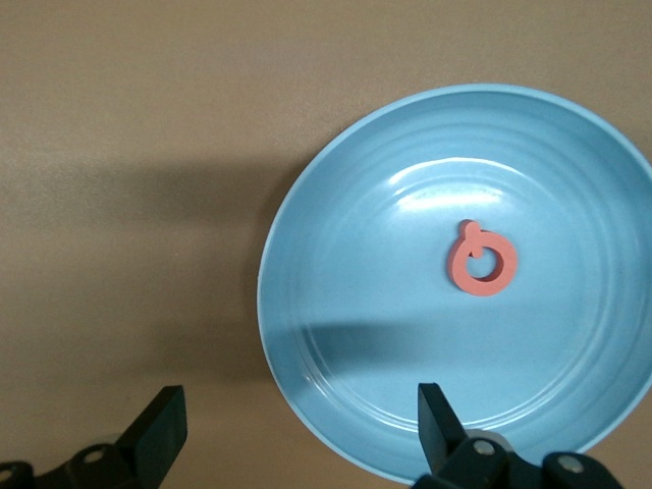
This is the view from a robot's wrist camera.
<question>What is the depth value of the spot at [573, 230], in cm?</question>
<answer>19.6 cm</answer>
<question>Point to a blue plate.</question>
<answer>[387, 337]</answer>
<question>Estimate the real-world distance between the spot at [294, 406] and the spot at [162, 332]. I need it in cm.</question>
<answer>8.3 cm</answer>
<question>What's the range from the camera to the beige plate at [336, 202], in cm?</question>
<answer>I'd need a view that shows the beige plate, and this one doesn't.</answer>
